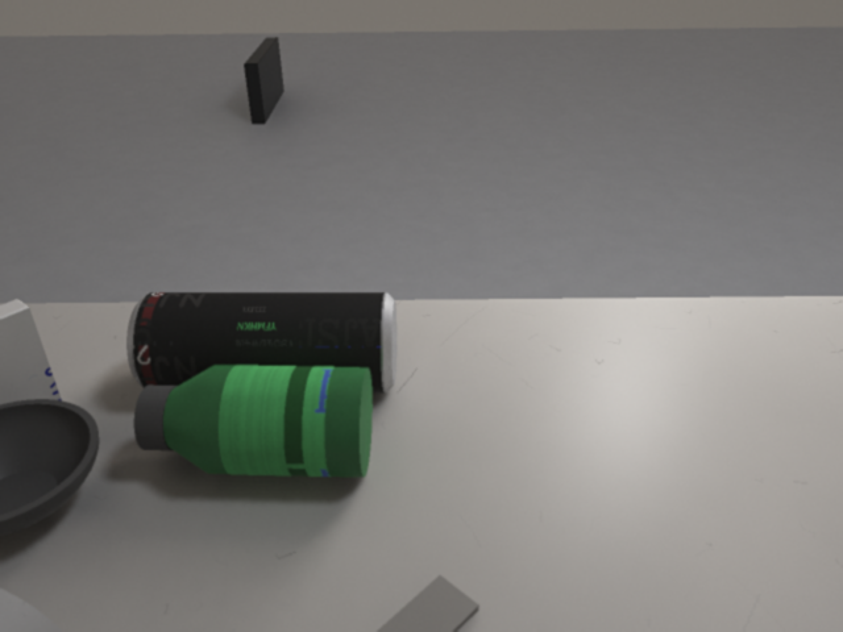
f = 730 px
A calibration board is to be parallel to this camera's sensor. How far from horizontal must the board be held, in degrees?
Approximately 58 degrees.
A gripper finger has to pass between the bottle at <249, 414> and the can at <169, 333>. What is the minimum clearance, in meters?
Approximately 0.01 m.
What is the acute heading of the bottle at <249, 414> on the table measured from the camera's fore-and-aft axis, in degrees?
Approximately 87 degrees.
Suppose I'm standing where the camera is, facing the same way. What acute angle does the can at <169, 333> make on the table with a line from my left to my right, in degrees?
Approximately 1 degree.
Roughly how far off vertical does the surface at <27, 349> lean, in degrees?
Approximately 0 degrees.
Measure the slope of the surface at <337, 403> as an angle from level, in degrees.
Approximately 31 degrees.
